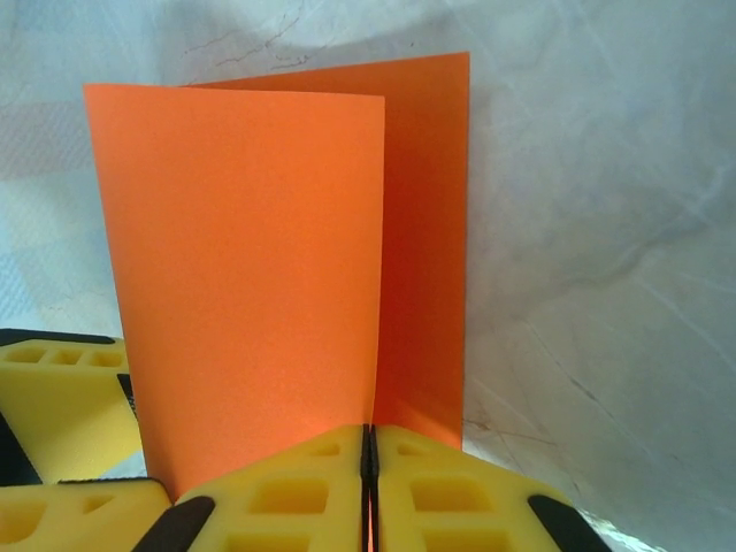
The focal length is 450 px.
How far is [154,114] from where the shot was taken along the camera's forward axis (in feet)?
0.319

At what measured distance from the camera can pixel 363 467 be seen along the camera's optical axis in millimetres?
74

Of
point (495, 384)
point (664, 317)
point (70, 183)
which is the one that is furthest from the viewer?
point (70, 183)

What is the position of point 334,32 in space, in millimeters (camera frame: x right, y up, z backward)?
(-5, 44, -81)

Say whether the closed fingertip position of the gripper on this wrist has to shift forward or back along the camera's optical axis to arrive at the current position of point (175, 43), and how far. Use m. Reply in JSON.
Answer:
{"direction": "forward", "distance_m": 0.018}

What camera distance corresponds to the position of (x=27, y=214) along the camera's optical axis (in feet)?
0.797

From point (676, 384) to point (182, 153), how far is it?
3.94 inches

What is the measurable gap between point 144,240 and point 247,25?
0.054m

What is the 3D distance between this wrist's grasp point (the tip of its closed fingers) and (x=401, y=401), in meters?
0.012

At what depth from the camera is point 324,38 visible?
8.3cm

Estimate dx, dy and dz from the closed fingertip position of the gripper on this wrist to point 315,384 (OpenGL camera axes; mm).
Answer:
(-12, 11, -8)

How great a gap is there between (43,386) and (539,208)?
0.499 ft

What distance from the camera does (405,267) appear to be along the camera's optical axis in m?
0.087

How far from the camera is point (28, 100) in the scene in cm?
18.6

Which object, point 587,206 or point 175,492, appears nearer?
point 587,206

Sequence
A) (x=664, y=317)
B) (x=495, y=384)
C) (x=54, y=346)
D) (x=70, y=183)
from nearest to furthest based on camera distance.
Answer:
(x=664, y=317), (x=495, y=384), (x=54, y=346), (x=70, y=183)

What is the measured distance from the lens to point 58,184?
19.7cm

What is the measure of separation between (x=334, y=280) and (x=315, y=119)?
0.102 feet

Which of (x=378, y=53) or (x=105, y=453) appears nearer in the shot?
(x=378, y=53)

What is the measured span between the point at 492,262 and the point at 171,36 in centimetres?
9.6

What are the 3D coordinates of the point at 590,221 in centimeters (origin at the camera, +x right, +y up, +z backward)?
(3.3, 0.8, -6.5)

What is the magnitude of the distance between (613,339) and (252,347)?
0.241 ft

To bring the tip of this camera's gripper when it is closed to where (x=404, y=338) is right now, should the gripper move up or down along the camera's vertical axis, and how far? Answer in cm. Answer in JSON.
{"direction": "up", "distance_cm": 2.3}

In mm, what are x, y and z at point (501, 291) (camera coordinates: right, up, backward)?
(24, -2, -78)

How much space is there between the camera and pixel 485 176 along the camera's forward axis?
72 millimetres

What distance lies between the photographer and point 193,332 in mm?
109

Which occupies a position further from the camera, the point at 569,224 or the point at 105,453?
the point at 105,453
